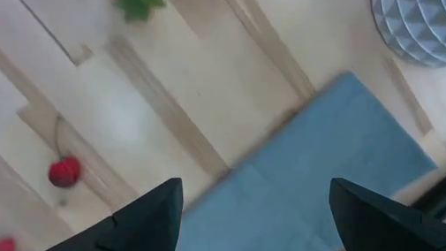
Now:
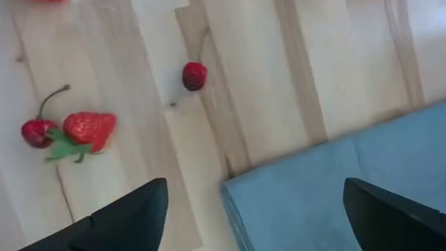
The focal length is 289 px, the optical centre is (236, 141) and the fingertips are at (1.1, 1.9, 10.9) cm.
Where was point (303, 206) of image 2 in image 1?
[231, 243]
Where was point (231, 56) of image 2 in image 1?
[95, 131]
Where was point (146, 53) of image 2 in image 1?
[8, 165]
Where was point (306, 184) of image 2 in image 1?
[225, 222]
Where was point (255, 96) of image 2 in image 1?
[138, 159]
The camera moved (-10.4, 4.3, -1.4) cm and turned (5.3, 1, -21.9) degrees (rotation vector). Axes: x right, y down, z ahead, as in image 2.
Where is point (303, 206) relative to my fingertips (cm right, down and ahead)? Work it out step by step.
In image 1: (231, 243)
Lens distortion: small
With the camera's turn undone = (231, 243) rotated by (-5.3, -1, 21.9) degrees = (181, 263)
Disparity in x = 181 - 303 = -122 px
Pixels from centre = 181 - 236 = -55 px
Depth = (focal length · move right - pixels from centre · move ahead) / disparity = (289 · (-10.4) - (-55) · (-1.4)) / (-122) = (-3005.6 - 77) / (-122) = -3082.6 / (-122) = 25.3 cm
Right of the camera = (x - centre x) · depth / focal length = (303 - 236) · 25.3 / 289 = 5.9 cm
Down from the camera = (y - centre y) · depth / focal length = (206 - 141) · 25.3 / 289 = 5.7 cm
From the fingertips = (right, down, depth) - fingertips = (5.9, 5.7, 25.3) - (1.1, 1.9, 10.9) = (4.8, 3.8, 14.4) cm
Between the fingers? no
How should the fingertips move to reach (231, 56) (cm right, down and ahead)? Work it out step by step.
In image 1: (95, 131)
Lens distortion: small
With the camera's turn undone = (95, 131) rotated by (-5.3, -1, 21.9) degrees = (99, 104)
Disparity in x = 99 - 231 = -132 px
Pixels from centre = 99 - 236 = -137 px
Depth = (focal length · move right - pixels from centre · move ahead) / disparity = (289 · (-10.4) - (-137) · (-1.4)) / (-132) = (-3005.6 - 191.8) / (-132) = -3197.4 / (-132) = 24.2 cm
Right of the camera = (x - centre x) · depth / focal length = (231 - 236) · 24.2 / 289 = -0.4 cm
Down from the camera = (y - centre y) · depth / focal length = (56 - 141) · 24.2 / 289 = -7.1 cm
From the fingertips = (right, down, depth) - fingertips = (-0.4, -7.1, 24.2) - (1.1, 1.9, 10.9) = (-1.5, -9.0, 13.3) cm
Between the fingers? no
